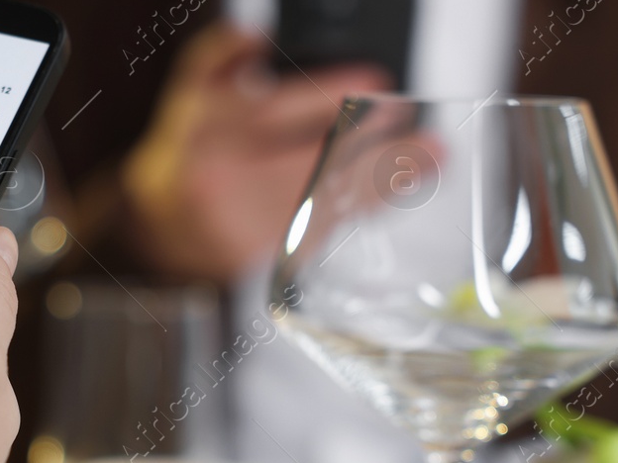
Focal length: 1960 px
Which of the blurred tumbler glass near [130, 375] and the surface at [25, 69] is at the front, depth-wise?
A. the blurred tumbler glass near [130, 375]
B. the surface at [25, 69]
Answer: B
How far is the blurred tumbler glass near [130, 375] from the surface at [567, 356]?
A. 77.9 cm
B. 22.4 cm
C. 41.8 cm
D. 12.0 cm
Answer: B
what depth is the surface at [567, 356] at
A. 56.2 cm
B. 92.7 cm
Answer: A
Find the real distance, not the image one, between the surface at [397, 281] and the surface at [25, 69].
A. 20.2 cm
B. 7.8 cm
C. 12.6 cm
Answer: C
Less than 87 cm from the camera: is that where the surface at [397, 281] is?
A. No
B. Yes
Answer: B
Are the camera and the surface at [446, 357] separated by more than 29 cm?
A. No
B. Yes
Answer: B
